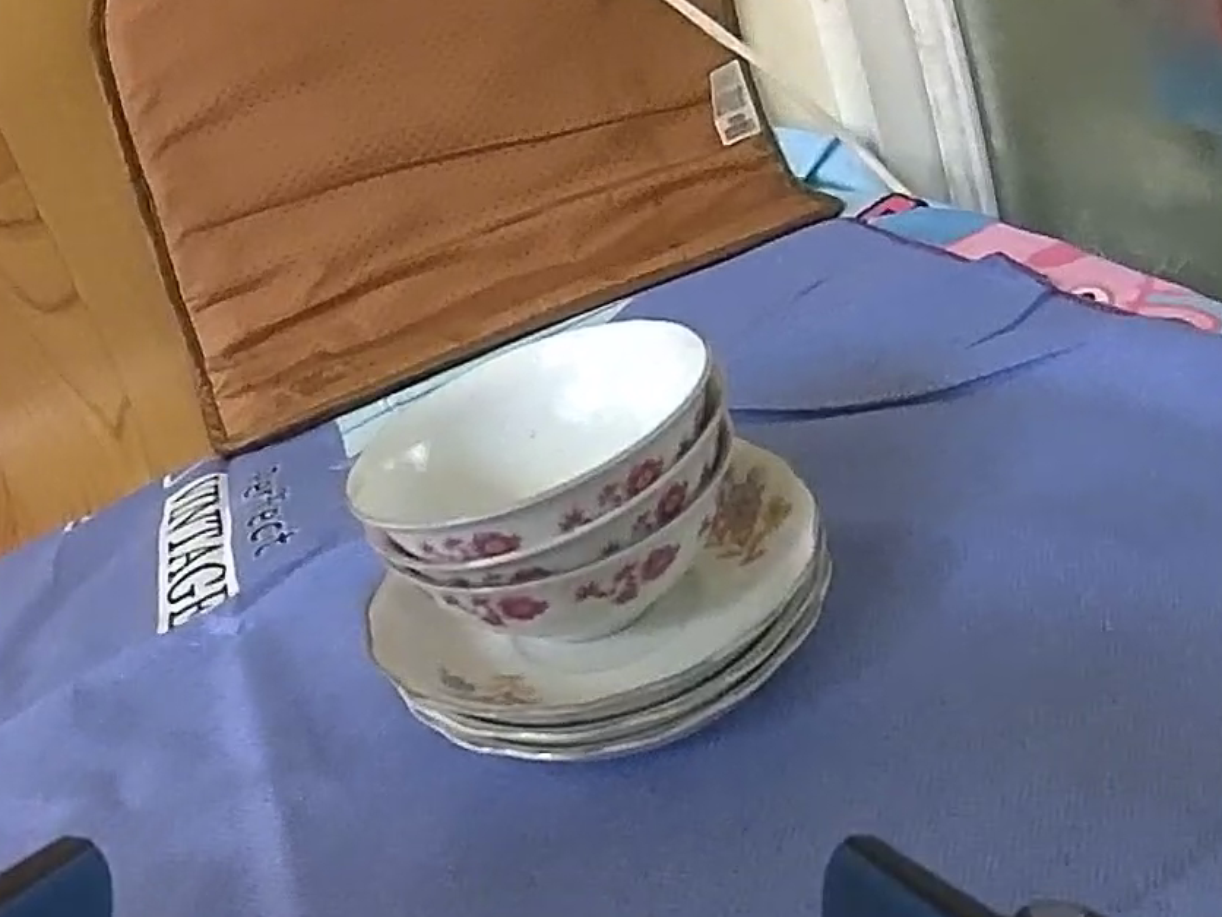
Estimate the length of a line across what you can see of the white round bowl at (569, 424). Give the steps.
Real span ≈ 8.6 cm
Edge pixels: (358, 518), (709, 371)
Apparent span = √((709 - 358)² + (518 - 371)²) = 381 px
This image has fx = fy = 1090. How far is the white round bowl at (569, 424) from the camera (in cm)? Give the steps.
Distance from the camera = focal length × real span / apparent span = 1090 × 8.6 / 381 = 24.6 cm
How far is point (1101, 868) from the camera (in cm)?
18.3
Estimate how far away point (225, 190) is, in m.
0.578
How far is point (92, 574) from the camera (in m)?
0.487
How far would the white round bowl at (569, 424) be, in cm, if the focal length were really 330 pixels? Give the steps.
Distance from the camera = focal length × real span / apparent span = 330 × 8.6 / 381 = 7.4 cm
